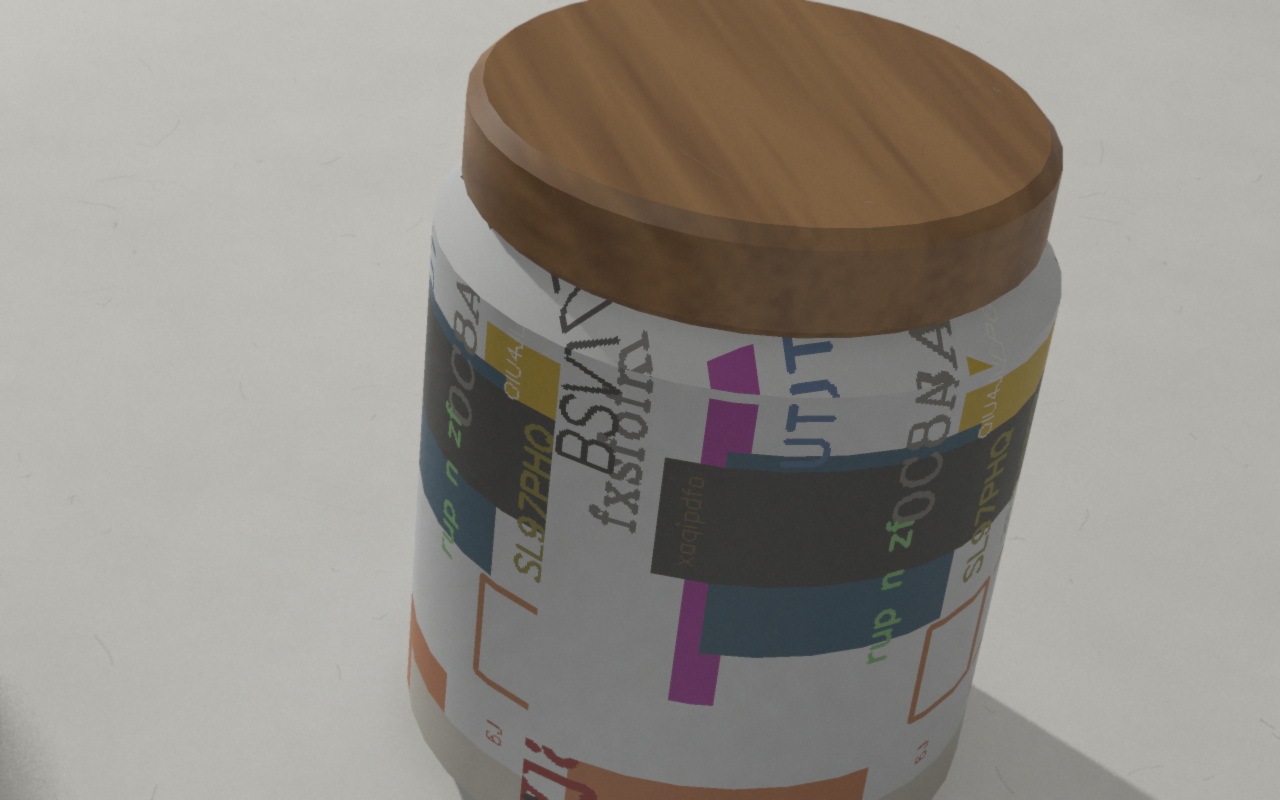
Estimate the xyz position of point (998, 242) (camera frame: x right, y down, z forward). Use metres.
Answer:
(0.044, -0.019, 0.261)

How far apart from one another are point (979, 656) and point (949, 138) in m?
0.112

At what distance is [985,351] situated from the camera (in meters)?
0.267

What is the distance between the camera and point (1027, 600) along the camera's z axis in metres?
0.371

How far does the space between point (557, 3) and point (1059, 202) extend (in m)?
0.156

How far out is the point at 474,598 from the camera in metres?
0.290

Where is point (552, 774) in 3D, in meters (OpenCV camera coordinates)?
(-0.012, 0.051, 0.293)

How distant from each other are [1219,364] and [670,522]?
0.219 meters

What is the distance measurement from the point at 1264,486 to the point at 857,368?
17.9 centimetres

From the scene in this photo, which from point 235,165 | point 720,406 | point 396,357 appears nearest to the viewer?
point 720,406

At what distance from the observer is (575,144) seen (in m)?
0.263

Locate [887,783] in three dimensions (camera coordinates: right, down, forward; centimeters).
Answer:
(3.5, 5.4, 30.0)

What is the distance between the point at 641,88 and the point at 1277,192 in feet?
0.962

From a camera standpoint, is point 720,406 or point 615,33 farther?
point 615,33

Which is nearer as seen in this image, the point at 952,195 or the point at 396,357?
the point at 952,195

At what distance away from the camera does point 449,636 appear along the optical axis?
29.9 centimetres

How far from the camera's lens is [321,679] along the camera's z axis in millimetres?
334

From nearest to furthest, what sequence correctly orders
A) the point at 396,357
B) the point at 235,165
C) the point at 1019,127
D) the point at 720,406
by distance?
the point at 720,406 → the point at 1019,127 → the point at 396,357 → the point at 235,165

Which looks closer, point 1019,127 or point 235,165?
point 1019,127

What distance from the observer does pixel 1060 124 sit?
0.550 meters

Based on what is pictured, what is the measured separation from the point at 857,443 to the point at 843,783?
0.057 meters

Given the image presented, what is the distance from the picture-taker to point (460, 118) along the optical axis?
0.516 meters

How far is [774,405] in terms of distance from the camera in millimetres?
256
